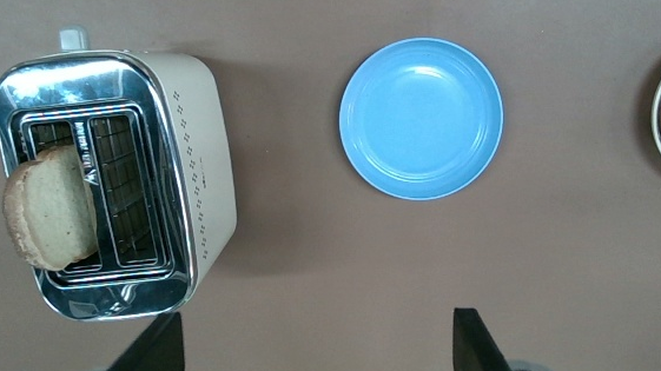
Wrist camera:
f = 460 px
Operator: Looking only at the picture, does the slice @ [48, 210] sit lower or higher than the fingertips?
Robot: higher
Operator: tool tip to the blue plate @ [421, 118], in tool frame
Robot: right by 9.7 centimetres, then up by 6.3 centimetres, then forward by 40.9 centimetres
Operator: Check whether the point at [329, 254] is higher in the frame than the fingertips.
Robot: yes
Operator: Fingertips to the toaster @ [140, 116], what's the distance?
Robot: approximately 29.7 centimetres
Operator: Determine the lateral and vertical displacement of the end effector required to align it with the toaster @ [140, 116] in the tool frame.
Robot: left by 17.0 centimetres, then up by 6.9 centimetres
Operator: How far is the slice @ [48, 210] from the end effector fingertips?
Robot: approximately 32.8 centimetres
